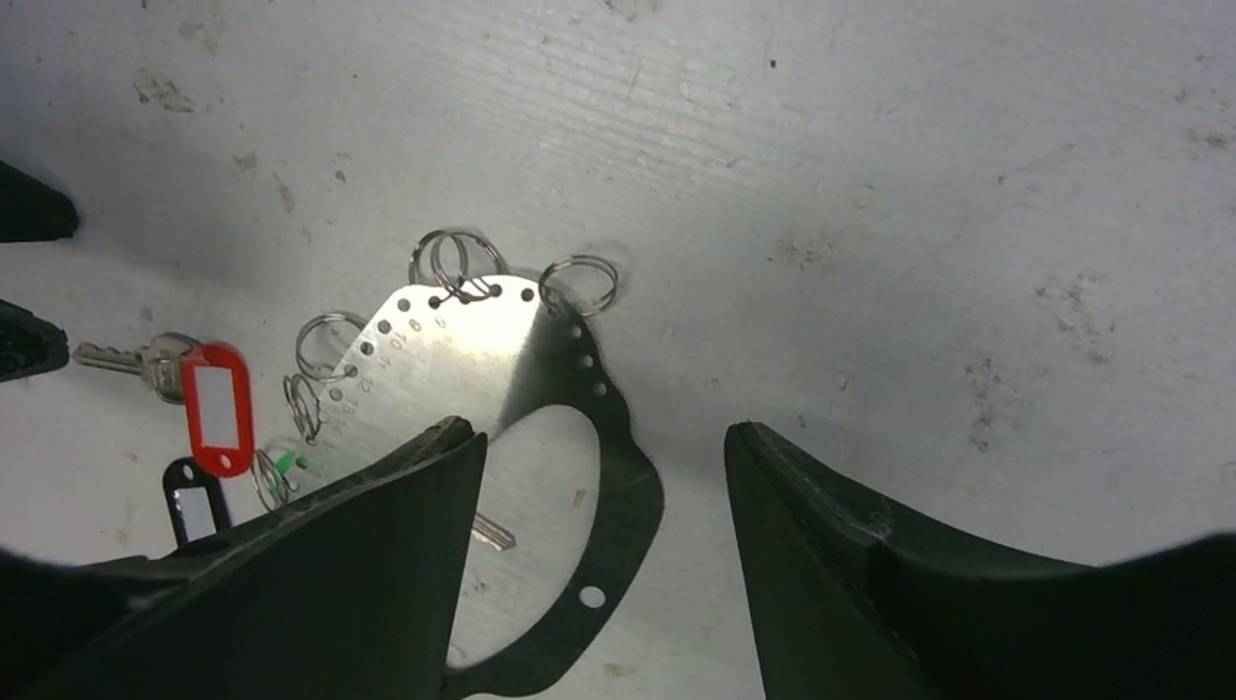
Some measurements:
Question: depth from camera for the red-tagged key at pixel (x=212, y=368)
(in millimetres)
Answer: 217

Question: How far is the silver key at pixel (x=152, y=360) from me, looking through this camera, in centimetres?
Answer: 22.2

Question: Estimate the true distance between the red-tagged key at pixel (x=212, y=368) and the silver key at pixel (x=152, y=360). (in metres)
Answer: 0.026

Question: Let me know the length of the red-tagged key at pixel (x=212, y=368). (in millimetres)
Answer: 49

